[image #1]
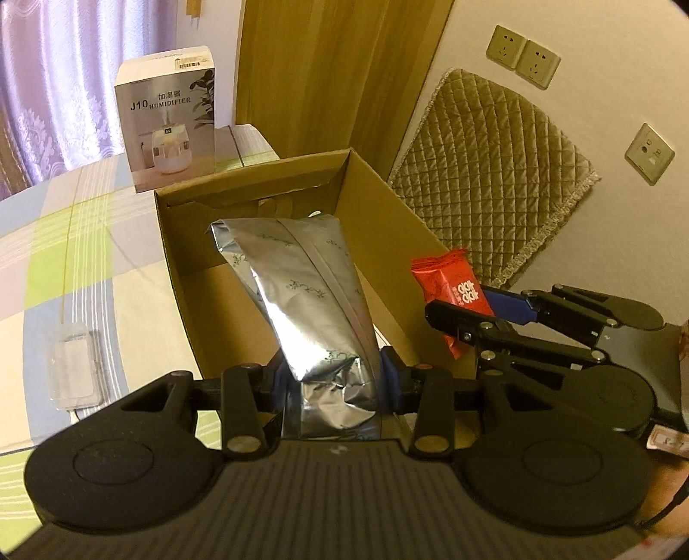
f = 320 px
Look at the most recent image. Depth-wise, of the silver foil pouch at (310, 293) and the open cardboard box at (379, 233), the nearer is the silver foil pouch.
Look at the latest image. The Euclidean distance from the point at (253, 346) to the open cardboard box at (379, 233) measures 17.8 centimetres.
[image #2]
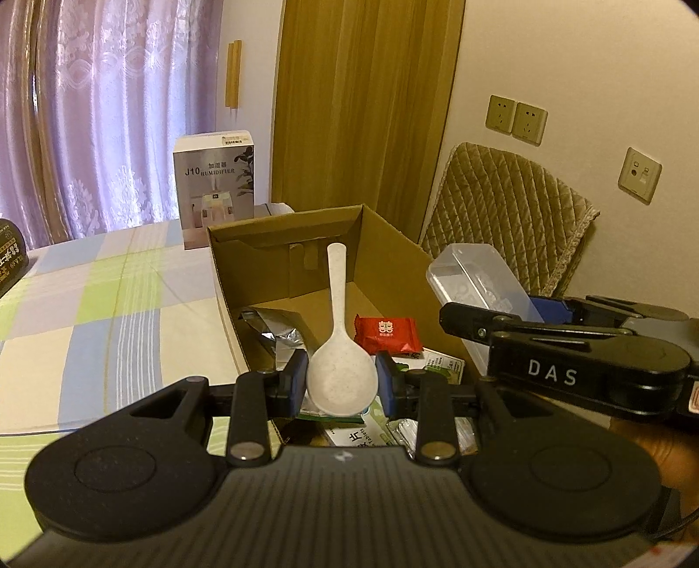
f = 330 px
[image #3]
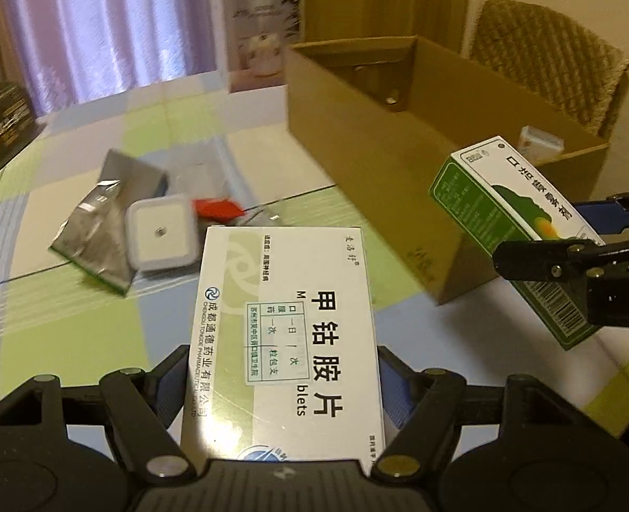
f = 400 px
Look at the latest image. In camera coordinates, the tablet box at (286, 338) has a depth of 14.2 centimetres.
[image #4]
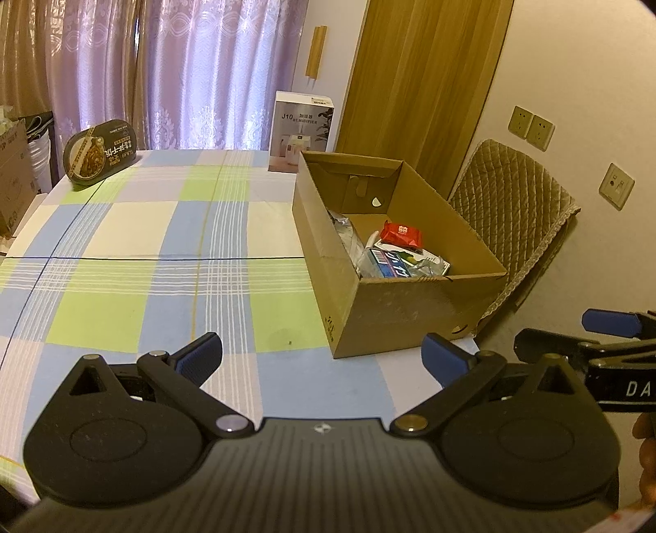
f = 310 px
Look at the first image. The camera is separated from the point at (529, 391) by 7.7 centimetres.
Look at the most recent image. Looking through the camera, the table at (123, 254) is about 41.8 centimetres away.
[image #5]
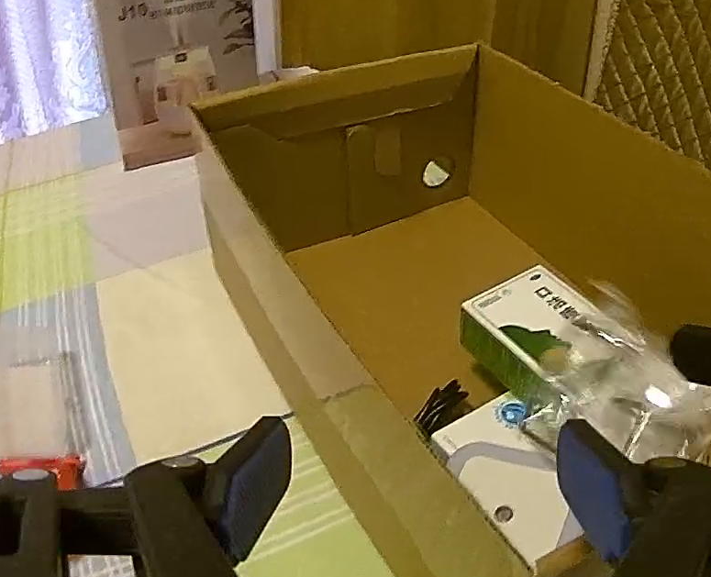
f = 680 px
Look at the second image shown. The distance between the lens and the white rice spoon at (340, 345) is 16.4 centimetres.
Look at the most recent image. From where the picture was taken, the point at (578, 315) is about 34.0 centimetres away.
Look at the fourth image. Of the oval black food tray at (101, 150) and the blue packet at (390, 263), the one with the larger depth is the oval black food tray.
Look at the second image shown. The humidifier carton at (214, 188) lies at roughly 49.0 centimetres from the camera.
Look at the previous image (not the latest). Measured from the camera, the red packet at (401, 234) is 45.6 centimetres away.
